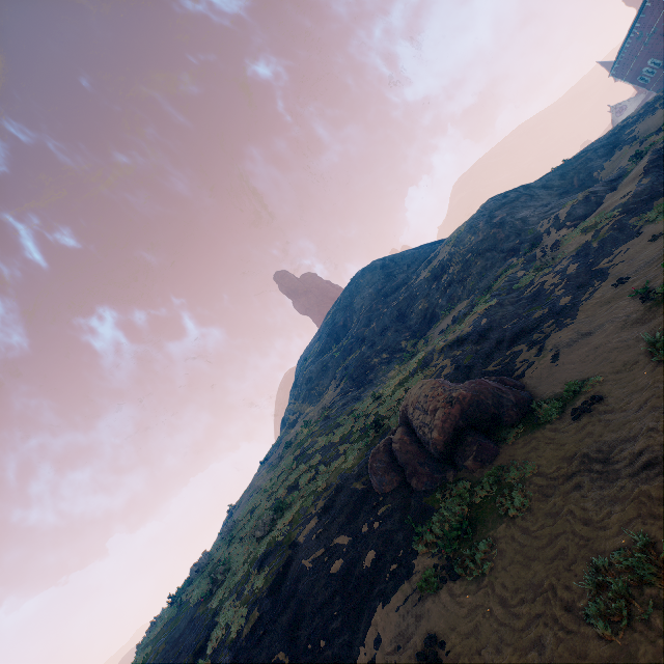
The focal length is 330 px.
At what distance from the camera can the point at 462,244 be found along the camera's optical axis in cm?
3064

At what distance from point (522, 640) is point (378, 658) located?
3.62m

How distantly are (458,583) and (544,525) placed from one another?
2.15 metres

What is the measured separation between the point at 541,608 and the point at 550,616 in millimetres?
223

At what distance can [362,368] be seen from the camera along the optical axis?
30328 millimetres

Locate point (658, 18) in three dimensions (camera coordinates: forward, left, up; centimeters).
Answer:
(3922, -3854, 3707)

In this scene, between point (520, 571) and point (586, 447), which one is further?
point (586, 447)

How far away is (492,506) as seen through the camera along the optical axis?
25.5ft

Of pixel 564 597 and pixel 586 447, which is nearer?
pixel 564 597

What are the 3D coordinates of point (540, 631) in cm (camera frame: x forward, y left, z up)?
(471, -295, -425)

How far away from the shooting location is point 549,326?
13.0m

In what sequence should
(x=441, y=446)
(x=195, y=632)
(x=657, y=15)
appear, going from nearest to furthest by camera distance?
(x=441, y=446) < (x=195, y=632) < (x=657, y=15)

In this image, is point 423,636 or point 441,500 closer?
point 423,636

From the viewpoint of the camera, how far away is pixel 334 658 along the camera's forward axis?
7.67 metres

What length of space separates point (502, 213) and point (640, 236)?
17.4 metres

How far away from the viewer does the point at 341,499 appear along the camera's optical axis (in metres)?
12.1

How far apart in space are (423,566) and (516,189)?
36970 millimetres

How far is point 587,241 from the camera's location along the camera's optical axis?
16766mm

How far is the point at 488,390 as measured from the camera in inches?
403

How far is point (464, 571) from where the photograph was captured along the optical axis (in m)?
6.92

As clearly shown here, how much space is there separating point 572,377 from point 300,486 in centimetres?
1253

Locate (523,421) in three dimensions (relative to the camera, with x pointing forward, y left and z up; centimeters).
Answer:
(945, -545, -255)

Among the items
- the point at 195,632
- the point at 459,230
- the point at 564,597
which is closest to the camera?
the point at 564,597
